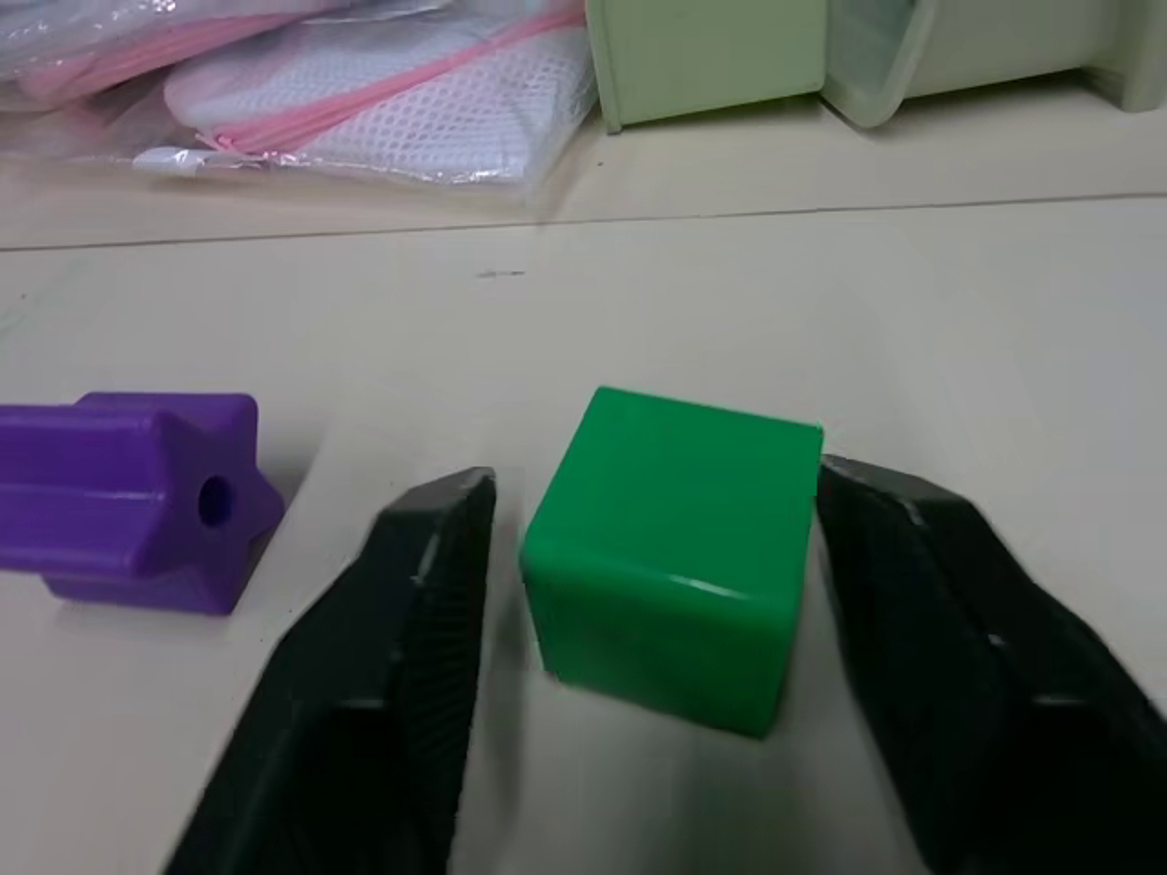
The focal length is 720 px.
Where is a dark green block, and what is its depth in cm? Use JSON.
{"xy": [675, 547], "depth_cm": 7.3}
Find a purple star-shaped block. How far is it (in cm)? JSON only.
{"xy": [137, 493], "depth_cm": 9.3}
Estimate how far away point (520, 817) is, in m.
0.08
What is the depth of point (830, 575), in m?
0.10
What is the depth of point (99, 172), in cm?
22.4
